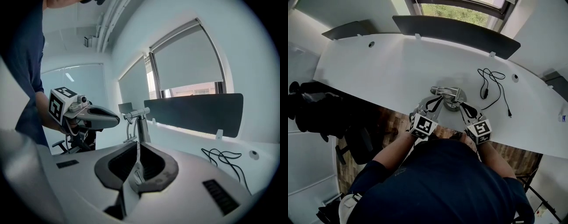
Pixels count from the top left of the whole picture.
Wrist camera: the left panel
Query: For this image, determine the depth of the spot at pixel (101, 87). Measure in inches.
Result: roughly 66.9 in
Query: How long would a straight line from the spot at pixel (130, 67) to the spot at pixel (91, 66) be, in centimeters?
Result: roughly 133.2 cm
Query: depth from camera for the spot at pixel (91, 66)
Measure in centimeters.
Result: roughly 147.2 cm
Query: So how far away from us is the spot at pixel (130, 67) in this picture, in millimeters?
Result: roughly 1197 mm
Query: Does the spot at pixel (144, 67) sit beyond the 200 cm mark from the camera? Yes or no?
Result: no
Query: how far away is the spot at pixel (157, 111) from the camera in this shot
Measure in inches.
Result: roughly 24.5 in
